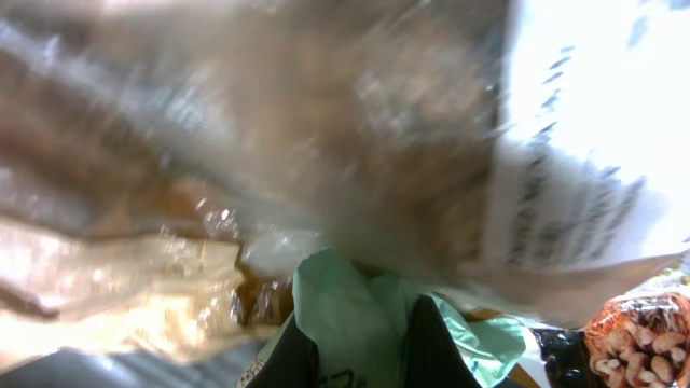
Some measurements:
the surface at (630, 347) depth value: 105mm
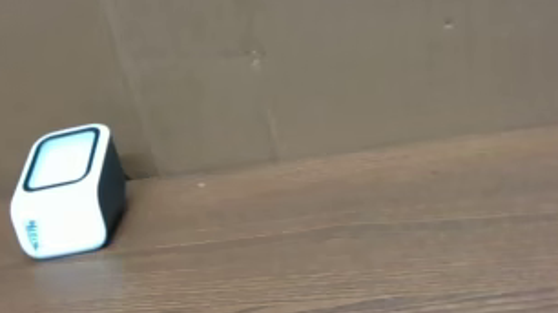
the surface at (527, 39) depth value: 569mm
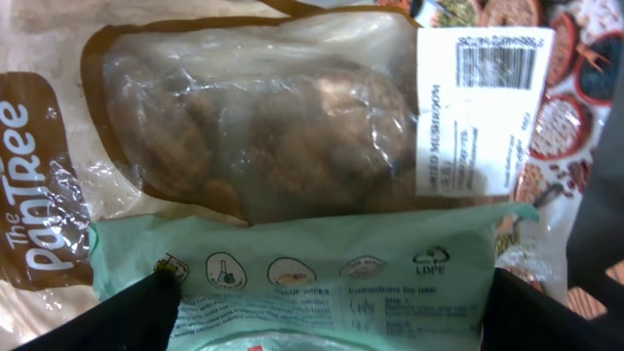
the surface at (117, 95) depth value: 95mm
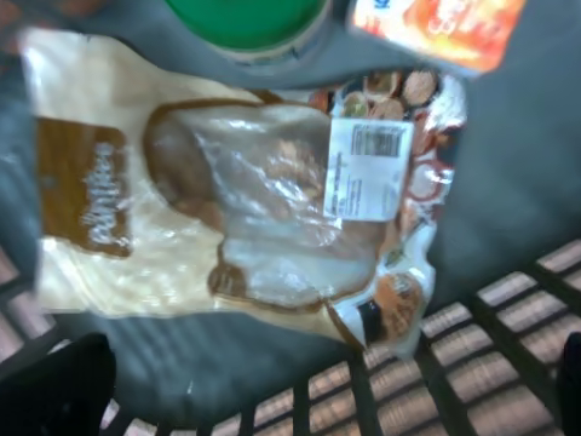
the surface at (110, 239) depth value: 221mm
